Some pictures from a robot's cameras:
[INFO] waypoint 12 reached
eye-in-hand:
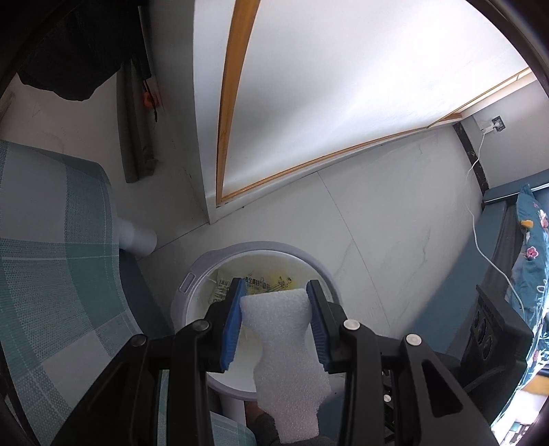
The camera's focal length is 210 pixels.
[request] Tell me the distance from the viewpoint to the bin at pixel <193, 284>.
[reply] 20.7 centimeters
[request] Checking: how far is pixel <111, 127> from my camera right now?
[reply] 39.2 centimeters
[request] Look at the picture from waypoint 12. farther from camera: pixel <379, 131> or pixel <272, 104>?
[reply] pixel <379, 131>
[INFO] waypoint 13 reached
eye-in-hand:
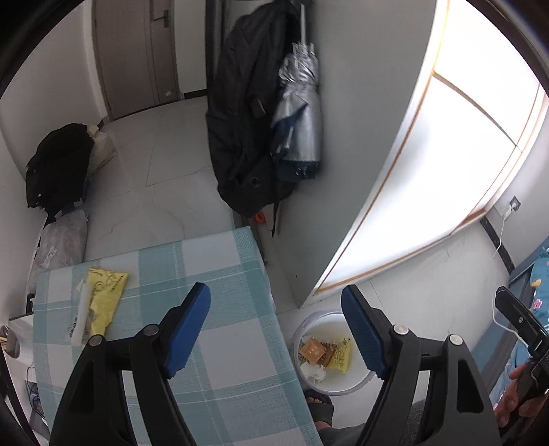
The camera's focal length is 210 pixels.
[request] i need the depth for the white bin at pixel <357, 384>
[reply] 33.3 centimeters
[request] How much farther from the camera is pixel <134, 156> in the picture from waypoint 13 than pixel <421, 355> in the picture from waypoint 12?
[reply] 105.1 centimeters
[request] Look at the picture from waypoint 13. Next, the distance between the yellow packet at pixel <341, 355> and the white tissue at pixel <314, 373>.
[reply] 9.9 centimeters
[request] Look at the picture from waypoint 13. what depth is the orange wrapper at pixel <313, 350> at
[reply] 54.1 centimeters
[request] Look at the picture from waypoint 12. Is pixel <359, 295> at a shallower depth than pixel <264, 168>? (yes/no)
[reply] no
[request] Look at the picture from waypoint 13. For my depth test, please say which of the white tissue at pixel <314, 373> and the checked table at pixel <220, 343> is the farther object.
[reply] the white tissue
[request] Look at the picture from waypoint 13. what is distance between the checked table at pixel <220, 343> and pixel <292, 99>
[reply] 32.3 centimeters
